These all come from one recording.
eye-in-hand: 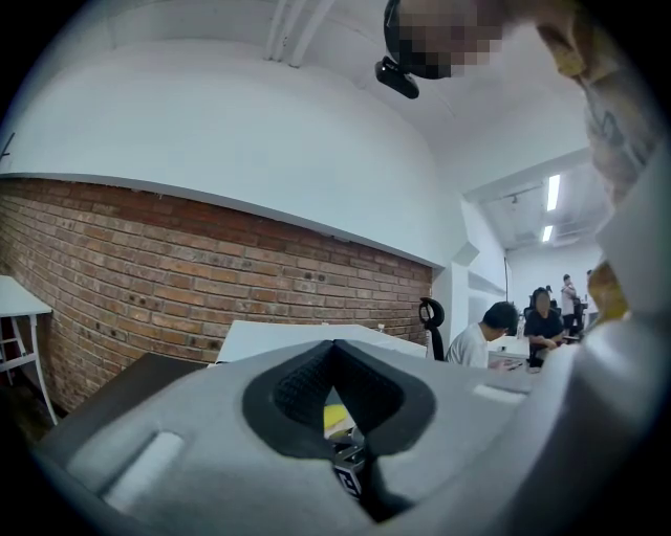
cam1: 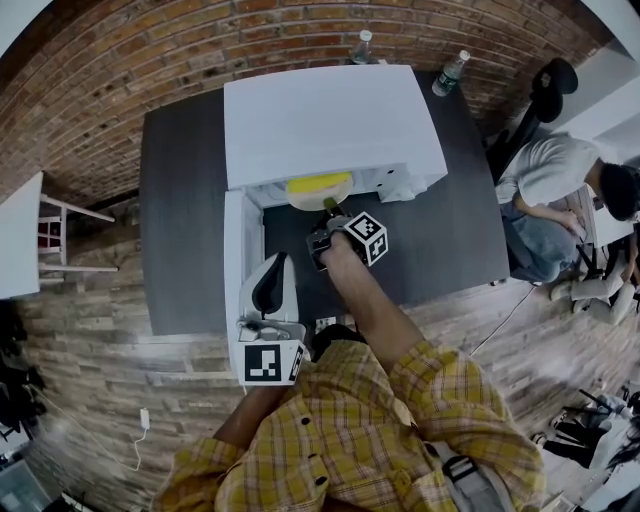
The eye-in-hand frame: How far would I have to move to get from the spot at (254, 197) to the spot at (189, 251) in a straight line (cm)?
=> 35.8
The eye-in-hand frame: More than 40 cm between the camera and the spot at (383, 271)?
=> yes
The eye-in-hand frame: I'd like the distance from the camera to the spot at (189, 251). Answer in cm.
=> 51.5
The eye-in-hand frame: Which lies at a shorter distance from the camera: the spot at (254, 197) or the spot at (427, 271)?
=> spot at (254, 197)
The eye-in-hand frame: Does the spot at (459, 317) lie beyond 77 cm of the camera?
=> yes
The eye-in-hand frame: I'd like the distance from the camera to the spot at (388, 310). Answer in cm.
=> 98.6
